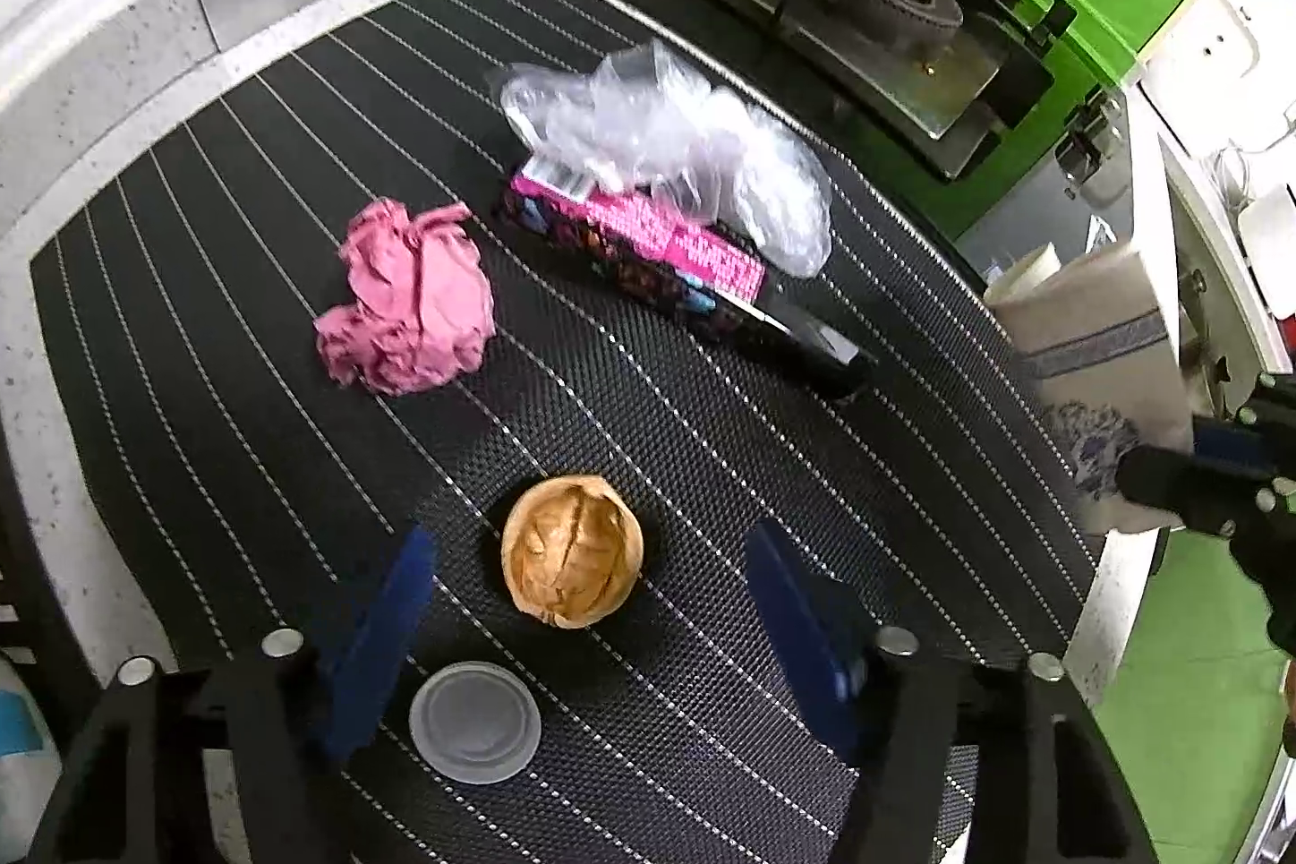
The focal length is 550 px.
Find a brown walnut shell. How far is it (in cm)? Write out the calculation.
Location: (572, 549)
Endpoints: (502, 566), (643, 538)
Apparent size = sqrt((643 - 502)^2 + (566 - 538)^2) = 144 px
True size: about 3.6 cm
Depth = focal length * true size / apparent size = 550 * 3.6 / 144 = 13.8 cm
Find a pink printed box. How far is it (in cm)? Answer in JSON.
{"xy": [657, 248], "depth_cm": 14.2}
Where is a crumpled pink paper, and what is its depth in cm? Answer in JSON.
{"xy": [407, 299], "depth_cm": 11.8}
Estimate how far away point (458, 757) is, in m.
0.114
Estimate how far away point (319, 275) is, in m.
0.159
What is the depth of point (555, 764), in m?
0.123
